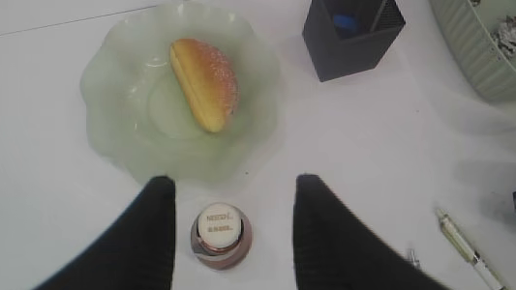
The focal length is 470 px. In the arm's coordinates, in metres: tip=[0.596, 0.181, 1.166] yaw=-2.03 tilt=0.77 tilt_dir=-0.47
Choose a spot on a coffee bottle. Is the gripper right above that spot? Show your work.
Coffee bottle: pixel (221, 231)
Where the gripper would land: (226, 265)
Offset right in the image: about -0.005 m
Offset up in the image: about 0.020 m
Image right, in the arm's axes = (cos(yaw), sin(yaw)) = (cos(-2.03), sin(-2.03)) = (-0.443, -0.896)
Image up, in the arm's axes = (-sin(yaw), cos(yaw)) = (0.896, -0.443)
Move = offset right * image right + offset up * image up = -0.005 * (-0.443, -0.896) + 0.020 * (0.896, -0.443) = (0.020, -0.004) m
Goal = tip + move = (0.596, 0.181) + (0.020, -0.004) = (0.616, 0.177) m
Length of the move = sqrt(0.020^2 + (-0.004)^2) = 0.02040 m
Lined up (within 0.02 m)? 0.02040 >= 0.02, so no
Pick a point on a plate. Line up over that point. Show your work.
Plate: pixel (110, 101)
Where the gripper would land: (226, 265)
Offset right in the image: about -0.129 m
Offset up in the image: about 0.171 m
Image right, in the arm's axes = (cos(yaw), sin(yaw)) = (cos(-2.03), sin(-2.03)) = (-0.443, -0.896)
Image up, in the arm's axes = (-sin(yaw), cos(yaw)) = (0.896, -0.443)
Move = offset right * image right + offset up * image up = -0.129 * (-0.443, -0.896) + 0.171 * (0.896, -0.443) = (0.210, 0.040) m
Goal = tip + move = (0.596, 0.181) + (0.210, 0.040) = (0.806, 0.221) m
Length of the move = sqrt(0.210^2 + 0.040^2) = 0.214 m
Already lined up (within 0.02 m)? 0.214 >= 0.02, so no
